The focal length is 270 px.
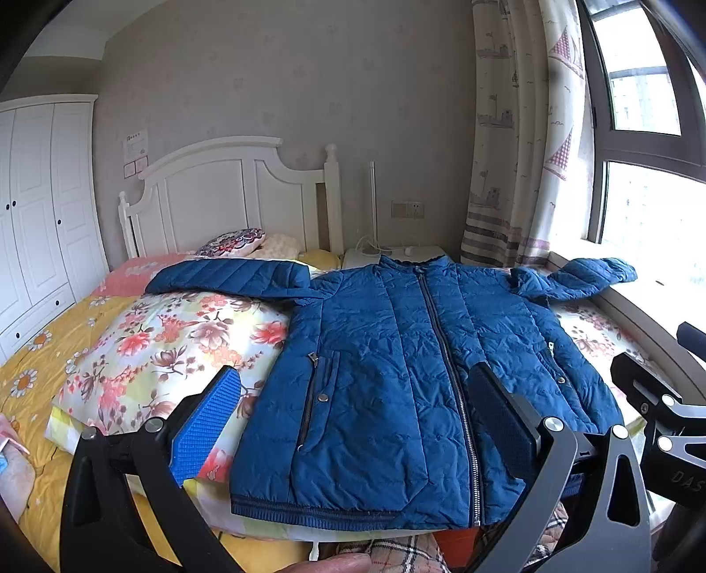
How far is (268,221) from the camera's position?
4.584 ft

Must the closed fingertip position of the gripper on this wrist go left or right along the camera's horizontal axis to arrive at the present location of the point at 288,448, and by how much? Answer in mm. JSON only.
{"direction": "left", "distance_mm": 74}

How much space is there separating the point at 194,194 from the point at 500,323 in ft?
5.290

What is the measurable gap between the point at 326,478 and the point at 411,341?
10.14 inches

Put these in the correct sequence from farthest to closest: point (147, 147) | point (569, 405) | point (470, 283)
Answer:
point (147, 147) > point (470, 283) > point (569, 405)

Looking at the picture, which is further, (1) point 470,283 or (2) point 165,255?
(2) point 165,255

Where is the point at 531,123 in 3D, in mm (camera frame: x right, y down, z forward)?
(619, -590, 671)

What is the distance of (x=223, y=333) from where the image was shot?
1.483ft

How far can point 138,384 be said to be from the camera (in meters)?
0.310

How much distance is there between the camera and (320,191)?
133.2cm

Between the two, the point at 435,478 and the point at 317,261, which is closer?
the point at 435,478

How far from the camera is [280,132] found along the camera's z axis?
1.220 m

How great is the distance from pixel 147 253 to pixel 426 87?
2.018 meters

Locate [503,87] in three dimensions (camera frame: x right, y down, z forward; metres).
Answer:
(0.654, -0.902, 0.811)

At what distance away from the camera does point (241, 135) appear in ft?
3.999

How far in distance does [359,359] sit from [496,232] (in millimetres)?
980

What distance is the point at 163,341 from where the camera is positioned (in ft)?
1.307

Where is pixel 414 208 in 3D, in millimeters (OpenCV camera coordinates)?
(314, -443, 1385)

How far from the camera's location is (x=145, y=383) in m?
0.312

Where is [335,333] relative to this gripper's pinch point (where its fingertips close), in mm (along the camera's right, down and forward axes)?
(-34, 37, 329)

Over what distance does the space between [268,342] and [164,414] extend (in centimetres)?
23.6

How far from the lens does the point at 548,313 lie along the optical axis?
46.1cm

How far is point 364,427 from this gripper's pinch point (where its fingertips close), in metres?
0.195

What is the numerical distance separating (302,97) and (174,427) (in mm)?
1521

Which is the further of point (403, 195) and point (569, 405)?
point (403, 195)

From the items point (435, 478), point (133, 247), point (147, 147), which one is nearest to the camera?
point (435, 478)

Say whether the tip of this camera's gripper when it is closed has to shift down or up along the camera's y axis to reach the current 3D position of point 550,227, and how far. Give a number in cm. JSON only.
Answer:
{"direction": "up", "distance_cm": 23.5}
